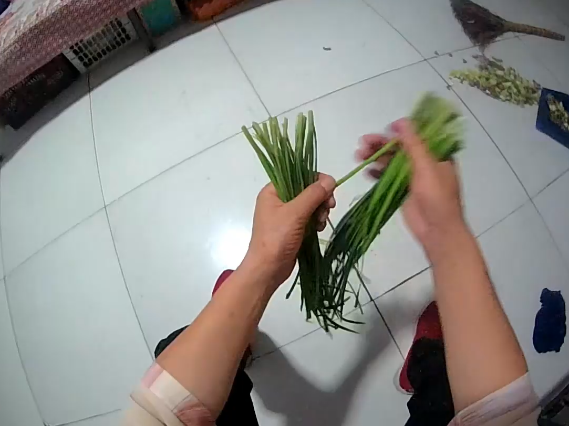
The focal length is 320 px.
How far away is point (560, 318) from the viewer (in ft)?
2.089

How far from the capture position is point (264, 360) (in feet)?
2.462

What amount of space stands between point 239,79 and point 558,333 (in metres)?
1.277

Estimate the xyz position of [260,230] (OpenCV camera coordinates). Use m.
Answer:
(-0.024, 0.017, 0.314)

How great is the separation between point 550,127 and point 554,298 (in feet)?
1.990

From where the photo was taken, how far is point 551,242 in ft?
2.365

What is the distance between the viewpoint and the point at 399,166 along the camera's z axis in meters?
0.313

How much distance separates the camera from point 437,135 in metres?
0.281

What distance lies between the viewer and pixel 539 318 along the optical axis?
25.90 inches

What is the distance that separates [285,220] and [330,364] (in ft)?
1.840

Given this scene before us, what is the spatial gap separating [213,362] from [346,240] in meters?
0.201

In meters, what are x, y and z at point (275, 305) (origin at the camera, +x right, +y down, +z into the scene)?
(-0.023, 0.229, 0.776)

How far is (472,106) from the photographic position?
2.876 ft

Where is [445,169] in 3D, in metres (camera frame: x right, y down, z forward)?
(0.155, -0.044, 0.284)

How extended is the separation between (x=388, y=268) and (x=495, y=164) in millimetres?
476

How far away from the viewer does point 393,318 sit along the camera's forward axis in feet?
2.399

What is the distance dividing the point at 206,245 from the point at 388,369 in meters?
0.586

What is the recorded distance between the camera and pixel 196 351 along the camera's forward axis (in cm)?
27.5
